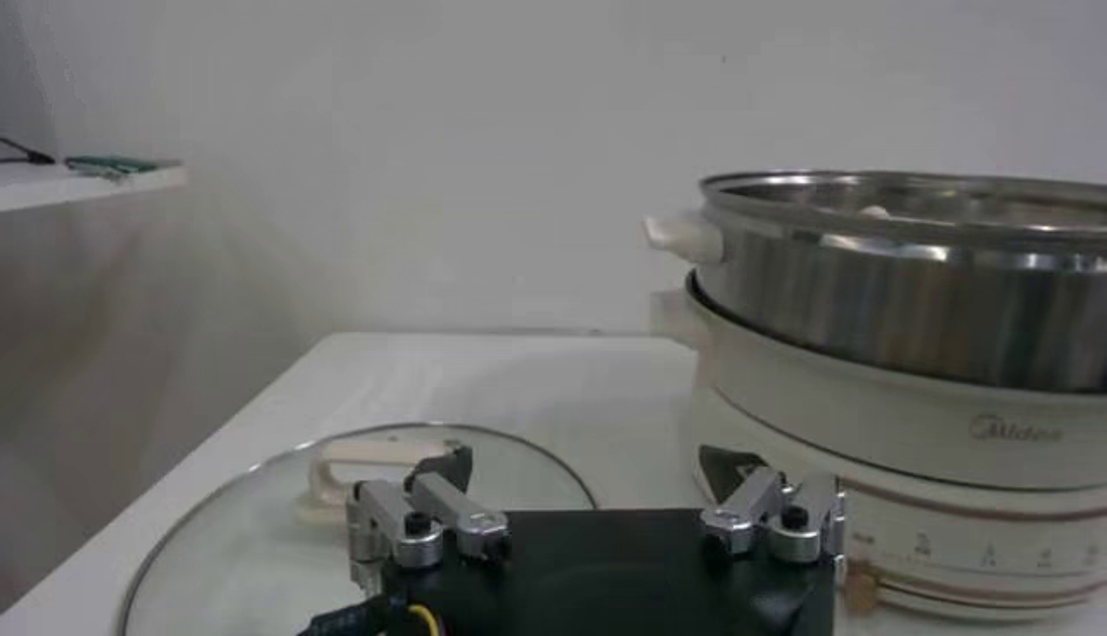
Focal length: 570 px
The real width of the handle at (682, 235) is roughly 4.6 centimeters.
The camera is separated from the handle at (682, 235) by 35.8 centimeters.
